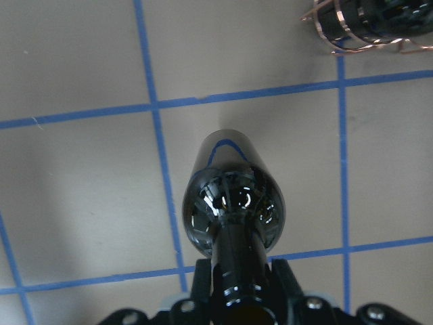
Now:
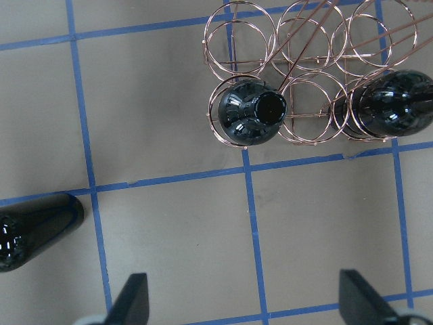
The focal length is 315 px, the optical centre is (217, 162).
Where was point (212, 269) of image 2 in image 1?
[293, 200]
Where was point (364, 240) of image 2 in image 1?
out of view
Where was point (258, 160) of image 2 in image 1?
[355, 73]
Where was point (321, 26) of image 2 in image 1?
out of view
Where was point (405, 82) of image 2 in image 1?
out of view
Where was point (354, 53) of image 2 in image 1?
out of view
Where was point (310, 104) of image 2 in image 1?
out of view
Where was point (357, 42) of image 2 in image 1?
out of view
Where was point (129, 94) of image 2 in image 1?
out of view
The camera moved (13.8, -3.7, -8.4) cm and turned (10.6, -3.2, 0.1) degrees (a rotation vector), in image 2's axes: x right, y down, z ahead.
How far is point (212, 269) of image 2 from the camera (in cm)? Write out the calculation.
In image 1: (293, 200)
Lens distortion: small
Corrected for the turn = (293, 200) rotated by (-10.6, 3.2, -0.1) degrees = (316, 262)
Parallax in x = 316 - 212 = 104 px
Pixels from centre = 316 - 217 = 99 px
Depth = (focal length * move right - pixels from centre * move ahead) / parallax = (315 * 13.8 - 99 * (-8.4)) / 104 = (4347 - (-831.6)) / 104 = 5178.6 / 104 = 49.8 cm
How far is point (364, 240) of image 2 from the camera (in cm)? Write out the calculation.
In image 1: out of view, so can't triangulate
Depth ~ 50.3 cm
